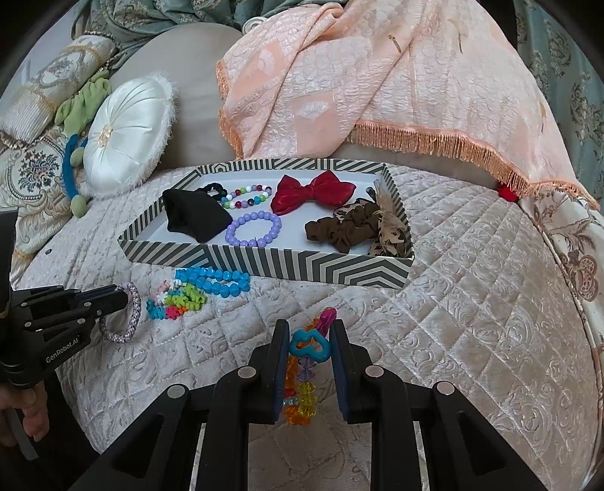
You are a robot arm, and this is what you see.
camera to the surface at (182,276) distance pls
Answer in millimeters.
Maybe 204 mm.
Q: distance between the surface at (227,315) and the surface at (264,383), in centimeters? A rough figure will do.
Straight line: 12 cm.
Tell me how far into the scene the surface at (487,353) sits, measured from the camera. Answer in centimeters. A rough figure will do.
13 cm, roughly.
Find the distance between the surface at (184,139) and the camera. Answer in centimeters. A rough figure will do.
It's roughly 56 cm from the lens.
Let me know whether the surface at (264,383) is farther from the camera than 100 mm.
No.
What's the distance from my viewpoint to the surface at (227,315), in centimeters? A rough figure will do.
About 18 cm.
